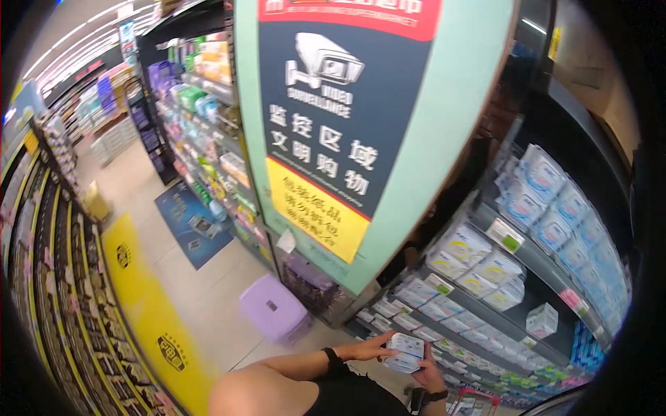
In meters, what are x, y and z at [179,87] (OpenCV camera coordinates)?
(-0.787, -0.616, 0.868)

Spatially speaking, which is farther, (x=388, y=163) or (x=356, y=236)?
(x=356, y=236)

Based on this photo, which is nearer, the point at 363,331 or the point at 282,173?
the point at 282,173

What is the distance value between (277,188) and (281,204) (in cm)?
5.9

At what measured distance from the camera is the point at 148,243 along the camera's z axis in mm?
1401

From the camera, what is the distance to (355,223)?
1.420ft

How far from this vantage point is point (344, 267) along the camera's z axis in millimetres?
588

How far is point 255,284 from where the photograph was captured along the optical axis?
101.2cm

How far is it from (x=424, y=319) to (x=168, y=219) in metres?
2.061

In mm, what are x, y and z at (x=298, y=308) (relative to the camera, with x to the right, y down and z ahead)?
(-122, 577, 1007)

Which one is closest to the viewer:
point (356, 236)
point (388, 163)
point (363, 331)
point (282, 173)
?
point (388, 163)

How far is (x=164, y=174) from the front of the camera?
1.780 m

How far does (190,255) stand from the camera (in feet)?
4.853

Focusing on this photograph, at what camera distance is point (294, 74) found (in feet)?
1.000

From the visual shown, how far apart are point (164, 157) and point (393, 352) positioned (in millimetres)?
2472

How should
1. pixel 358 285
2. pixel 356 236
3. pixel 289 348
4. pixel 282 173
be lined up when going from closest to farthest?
pixel 356 236 < pixel 282 173 < pixel 358 285 < pixel 289 348

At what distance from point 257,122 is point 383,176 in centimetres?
30.5

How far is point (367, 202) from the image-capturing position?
1.243ft

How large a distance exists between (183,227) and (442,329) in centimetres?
198.4

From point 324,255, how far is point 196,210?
1.641 m

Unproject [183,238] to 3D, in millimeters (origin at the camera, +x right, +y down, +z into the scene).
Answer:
(-1202, 345, 1547)

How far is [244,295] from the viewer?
1.012 metres
